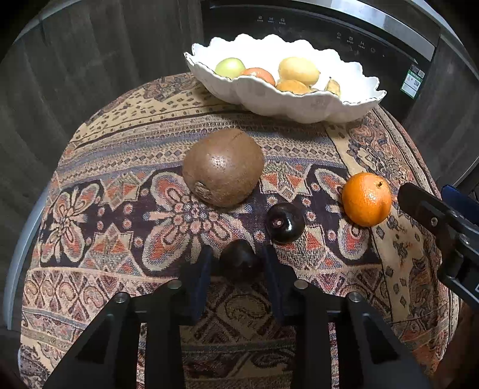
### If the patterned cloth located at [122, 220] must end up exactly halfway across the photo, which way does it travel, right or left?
Right.

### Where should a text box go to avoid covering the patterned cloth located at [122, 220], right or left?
Right.

